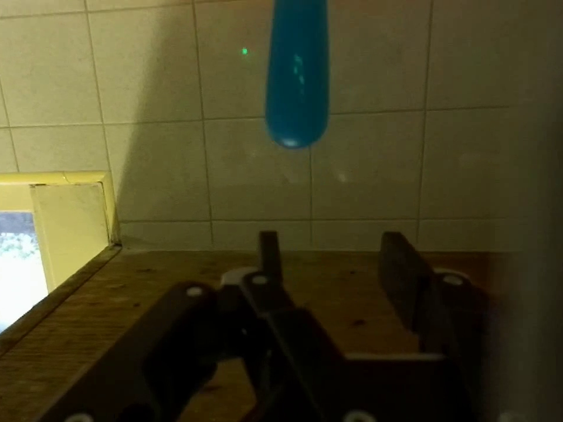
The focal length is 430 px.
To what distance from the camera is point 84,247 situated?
1.651 ft

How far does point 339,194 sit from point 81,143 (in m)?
0.286

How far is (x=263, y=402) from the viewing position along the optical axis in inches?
3.30

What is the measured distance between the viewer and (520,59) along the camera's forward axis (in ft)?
1.354

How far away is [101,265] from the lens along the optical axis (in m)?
0.446

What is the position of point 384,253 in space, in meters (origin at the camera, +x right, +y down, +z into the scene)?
(0.038, 0.016, 0.164)

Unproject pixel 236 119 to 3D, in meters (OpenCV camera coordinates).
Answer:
(-0.047, -0.095, 0.442)

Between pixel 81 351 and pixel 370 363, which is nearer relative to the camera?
pixel 370 363

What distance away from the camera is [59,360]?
0.942ft

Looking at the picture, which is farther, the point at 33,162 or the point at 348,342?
the point at 33,162

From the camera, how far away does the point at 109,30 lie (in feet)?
1.391

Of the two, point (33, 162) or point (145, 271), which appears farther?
point (33, 162)

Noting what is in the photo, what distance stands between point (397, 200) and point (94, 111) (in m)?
0.334

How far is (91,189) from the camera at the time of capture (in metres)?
0.476

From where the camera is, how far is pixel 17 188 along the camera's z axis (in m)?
0.497

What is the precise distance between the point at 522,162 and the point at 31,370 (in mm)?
460

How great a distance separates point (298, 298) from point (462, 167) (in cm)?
21.5

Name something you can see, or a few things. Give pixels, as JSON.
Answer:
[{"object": "knife handle", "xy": [298, 79]}]
